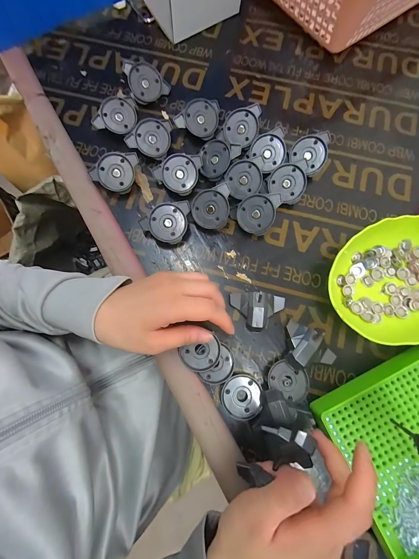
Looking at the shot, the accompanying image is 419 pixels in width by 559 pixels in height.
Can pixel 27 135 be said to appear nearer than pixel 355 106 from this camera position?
No

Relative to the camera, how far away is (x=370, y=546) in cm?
21.9

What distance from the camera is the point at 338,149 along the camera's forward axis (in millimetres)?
311

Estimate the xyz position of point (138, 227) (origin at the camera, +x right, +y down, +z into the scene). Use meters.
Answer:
(-0.086, -0.062, 0.284)

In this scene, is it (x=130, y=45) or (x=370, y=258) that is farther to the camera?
(x=130, y=45)

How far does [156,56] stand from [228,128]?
16.8 centimetres

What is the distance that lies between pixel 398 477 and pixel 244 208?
30.4 centimetres

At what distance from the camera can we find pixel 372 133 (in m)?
0.31

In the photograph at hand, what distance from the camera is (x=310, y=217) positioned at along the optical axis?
29.0 centimetres

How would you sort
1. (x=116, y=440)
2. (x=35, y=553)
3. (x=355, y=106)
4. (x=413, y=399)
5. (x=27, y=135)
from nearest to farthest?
(x=35, y=553) → (x=413, y=399) → (x=116, y=440) → (x=355, y=106) → (x=27, y=135)

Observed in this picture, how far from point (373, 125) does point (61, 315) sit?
44.1 cm

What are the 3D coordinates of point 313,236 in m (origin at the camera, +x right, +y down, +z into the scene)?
(0.125, -0.052, 0.284)

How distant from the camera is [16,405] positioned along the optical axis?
0.16 m

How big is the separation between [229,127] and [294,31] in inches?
8.48

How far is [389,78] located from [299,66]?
126 millimetres

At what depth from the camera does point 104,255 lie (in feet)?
0.89

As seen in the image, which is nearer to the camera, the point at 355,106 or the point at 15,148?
the point at 355,106

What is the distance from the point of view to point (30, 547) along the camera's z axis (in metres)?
0.14

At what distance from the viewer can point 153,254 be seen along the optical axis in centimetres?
27.9

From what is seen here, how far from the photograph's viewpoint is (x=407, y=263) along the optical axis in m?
0.27

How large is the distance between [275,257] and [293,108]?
0.22 metres

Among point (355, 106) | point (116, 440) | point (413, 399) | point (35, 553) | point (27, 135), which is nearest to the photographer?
point (35, 553)

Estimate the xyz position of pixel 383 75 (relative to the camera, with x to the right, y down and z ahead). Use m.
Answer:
(0.245, -0.288, 0.334)
